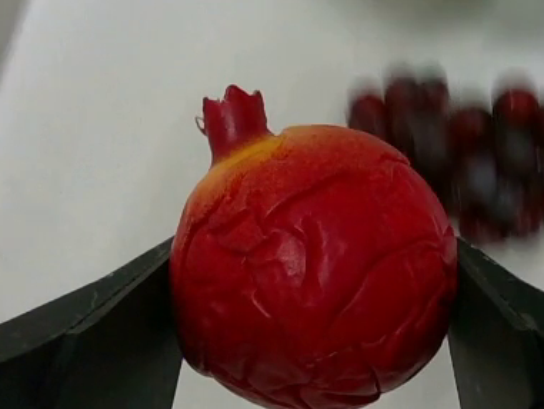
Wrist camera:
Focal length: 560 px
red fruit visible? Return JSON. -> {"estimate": true}
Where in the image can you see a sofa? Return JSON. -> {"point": null}
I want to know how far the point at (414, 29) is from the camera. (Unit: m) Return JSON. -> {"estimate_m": 0.307}
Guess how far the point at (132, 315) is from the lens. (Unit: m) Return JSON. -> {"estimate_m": 0.106}
